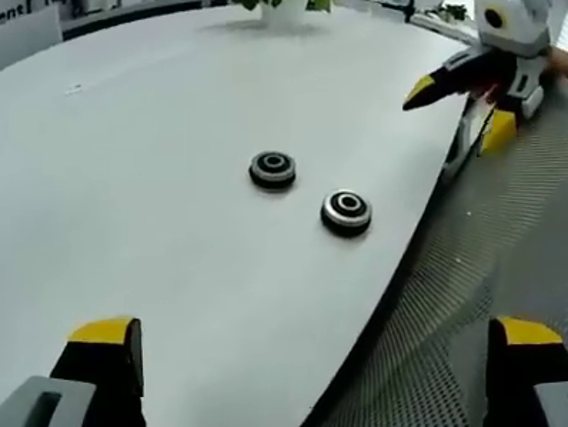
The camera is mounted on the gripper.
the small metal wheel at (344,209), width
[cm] about 4.3 centimetres
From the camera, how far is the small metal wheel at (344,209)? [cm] about 25.0 centimetres
